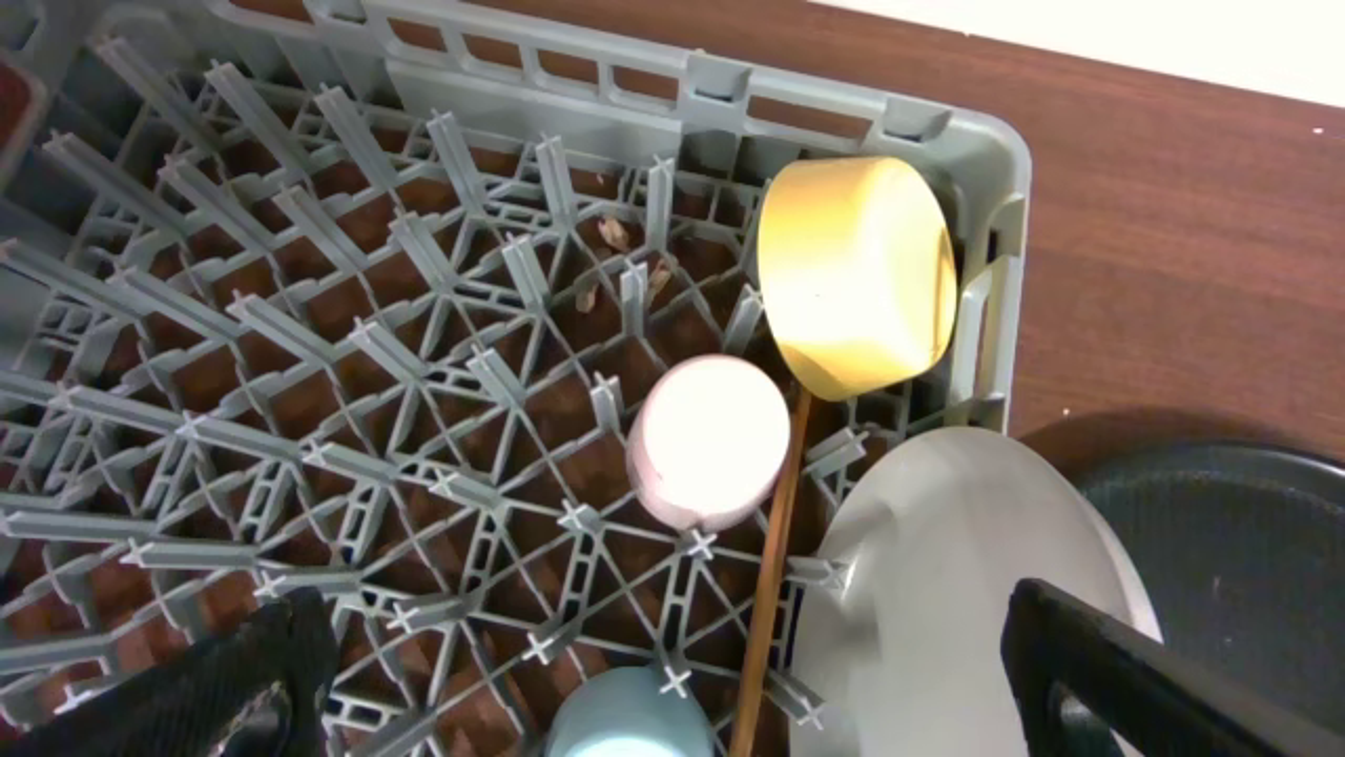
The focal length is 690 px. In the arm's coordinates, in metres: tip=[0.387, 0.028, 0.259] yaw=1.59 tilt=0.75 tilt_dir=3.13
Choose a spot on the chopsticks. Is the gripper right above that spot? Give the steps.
Chopsticks: at (768, 568)
Going straight down, the gripper lands at: (653, 595)
Offset right in the image ≈ 0.055 m
Offset up in the image ≈ 0.014 m
Image right, in the arm's axes = (cos(yaw), sin(yaw)) = (cos(1.59), sin(1.59)) = (-0.019, 1.000)
Image up, in the arm's axes = (-sin(yaw), cos(yaw)) = (-1.000, -0.019)
Move = offset right × image right + offset up × image up = 0.055 × (-0.019, 1.000) + 0.014 × (-1.000, -0.019) = (-0.015, 0.055) m
Goal = tip + move = (0.387, 0.028) + (-0.015, 0.055) = (0.372, 0.083) m
Distance to move = √((-0.015)² + 0.055²) = 0.057 m
Lined up (within 0.02 m)? 0.057 ≥ 0.02, so no
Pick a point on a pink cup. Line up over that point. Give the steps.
Pink cup: at (711, 438)
Going straight down, the gripper lands at: (653, 595)
Offset right in the image ≈ 0.020 m
Offset up in the image ≈ 0.061 m
Image right, in the arm's axes = (cos(yaw), sin(yaw)) = (cos(1.59), sin(1.59)) = (-0.019, 1.000)
Image up, in the arm's axes = (-sin(yaw), cos(yaw)) = (-1.000, -0.019)
Move = offset right × image right + offset up × image up = 0.020 × (-0.019, 1.000) + 0.061 × (-1.000, -0.019) = (-0.061, 0.019) m
Goal = tip + move = (0.387, 0.028) + (-0.061, 0.019) = (0.326, 0.047) m
Distance to move = √((-0.061)² + 0.019²) = 0.064 m
Lined up before the move (within 0.02 m)? 0.064 ≥ 0.02, so no
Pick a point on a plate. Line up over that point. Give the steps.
Plate: at (967, 568)
Going straight down, the gripper lands at: (653, 595)
Offset right in the image ≈ 0.118 m
Offset up in the image ≈ 0.013 m
Image right, in the arm's axes = (cos(yaw), sin(yaw)) = (cos(1.59), sin(1.59)) = (-0.019, 1.000)
Image up, in the arm's axes = (-sin(yaw), cos(yaw)) = (-1.000, -0.019)
Move = offset right × image right + offset up × image up = 0.118 × (-0.019, 1.000) + 0.013 × (-1.000, -0.019) = (-0.015, 0.118) m
Goal = tip + move = (0.387, 0.028) + (-0.015, 0.118) = (0.372, 0.146) m
Distance to move = √((-0.015)² + 0.118²) = 0.119 m
Lined up before the move (within 0.02 m)? 0.119 ≥ 0.02, so no
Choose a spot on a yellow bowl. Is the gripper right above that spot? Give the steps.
Yellow bowl: at (854, 274)
Going straight down, the gripper lands at: (653, 595)
Offset right in the image ≈ 0.079 m
Offset up in the image ≈ 0.130 m
Image right, in the arm's axes = (cos(yaw), sin(yaw)) = (cos(1.59), sin(1.59)) = (-0.019, 1.000)
Image up, in the arm's axes = (-sin(yaw), cos(yaw)) = (-1.000, -0.019)
Move = offset right × image right + offset up × image up = 0.079 × (-0.019, 1.000) + 0.130 × (-1.000, -0.019) = (-0.132, 0.077) m
Goal = tip + move = (0.387, 0.028) + (-0.132, 0.077) = (0.255, 0.105) m
Distance to move = √((-0.132)² + 0.077²) = 0.153 m
Lined up (within 0.02 m)? 0.153 ≥ 0.02, so no
